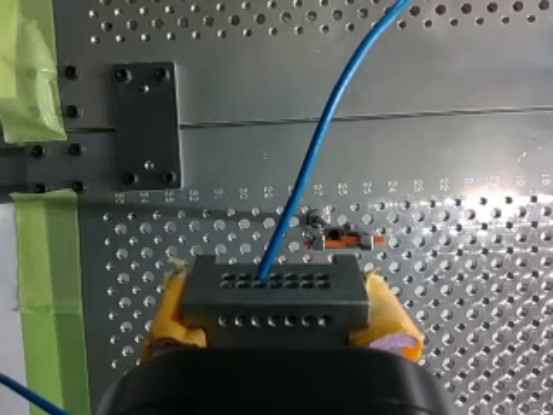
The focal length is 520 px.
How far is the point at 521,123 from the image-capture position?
0.416 meters

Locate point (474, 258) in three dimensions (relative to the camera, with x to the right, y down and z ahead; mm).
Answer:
(159, 41, 420)

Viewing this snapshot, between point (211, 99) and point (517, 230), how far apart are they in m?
0.265

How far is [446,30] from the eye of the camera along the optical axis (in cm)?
41.3

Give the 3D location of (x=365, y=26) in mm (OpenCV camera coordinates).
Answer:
(69, -141, 413)

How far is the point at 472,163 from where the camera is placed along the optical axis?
418 millimetres

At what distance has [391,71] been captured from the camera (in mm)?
415

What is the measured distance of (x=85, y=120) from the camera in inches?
16.32

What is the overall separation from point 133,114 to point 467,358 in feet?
1.086

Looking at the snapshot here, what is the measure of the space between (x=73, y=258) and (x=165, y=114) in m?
0.138

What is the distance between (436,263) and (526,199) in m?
0.087

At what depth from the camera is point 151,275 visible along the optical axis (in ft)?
1.381

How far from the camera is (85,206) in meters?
0.417

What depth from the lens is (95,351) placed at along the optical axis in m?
0.421

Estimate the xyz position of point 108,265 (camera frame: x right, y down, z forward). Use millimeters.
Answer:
(-137, 47, 420)

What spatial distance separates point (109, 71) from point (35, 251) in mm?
156

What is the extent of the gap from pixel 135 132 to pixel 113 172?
37mm

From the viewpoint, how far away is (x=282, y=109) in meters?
0.415
